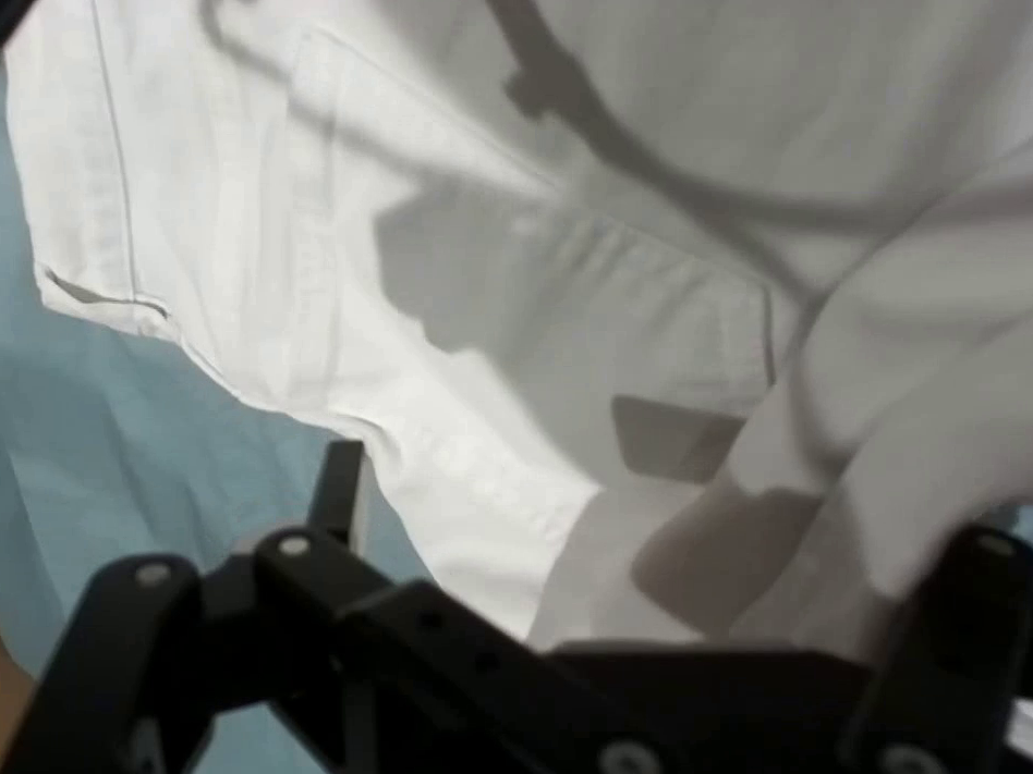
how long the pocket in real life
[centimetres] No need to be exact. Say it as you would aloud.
sixteen centimetres
